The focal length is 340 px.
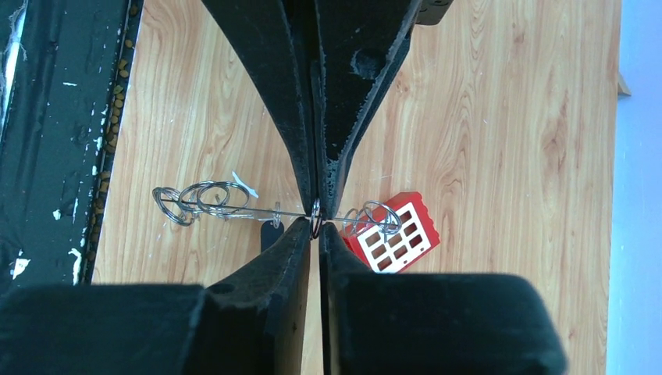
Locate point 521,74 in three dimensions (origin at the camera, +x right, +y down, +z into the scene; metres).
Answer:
(0.278, -0.159, 0.477)

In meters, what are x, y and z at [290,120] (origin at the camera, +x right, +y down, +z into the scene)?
(-0.011, -0.019, 0.099)

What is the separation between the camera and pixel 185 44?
0.30 m

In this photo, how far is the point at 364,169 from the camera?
14.59 inches

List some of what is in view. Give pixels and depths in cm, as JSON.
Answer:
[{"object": "block", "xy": [408, 244], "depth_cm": 34.9}]

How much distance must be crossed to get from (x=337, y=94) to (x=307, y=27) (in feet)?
0.06

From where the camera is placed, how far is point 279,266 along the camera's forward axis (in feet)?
0.30

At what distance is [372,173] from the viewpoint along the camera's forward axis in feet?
1.23

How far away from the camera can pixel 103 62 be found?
0.912 ft

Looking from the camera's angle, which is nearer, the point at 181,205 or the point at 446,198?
the point at 181,205

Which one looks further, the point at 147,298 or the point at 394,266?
the point at 394,266

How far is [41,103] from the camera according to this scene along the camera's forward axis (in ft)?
0.85

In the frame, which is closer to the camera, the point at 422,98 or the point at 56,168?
the point at 56,168

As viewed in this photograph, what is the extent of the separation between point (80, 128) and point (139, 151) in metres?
0.05

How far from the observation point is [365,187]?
1.215 feet

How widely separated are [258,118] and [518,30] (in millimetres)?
408

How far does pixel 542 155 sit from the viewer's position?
0.49m

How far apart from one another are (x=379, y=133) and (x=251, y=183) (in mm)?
155
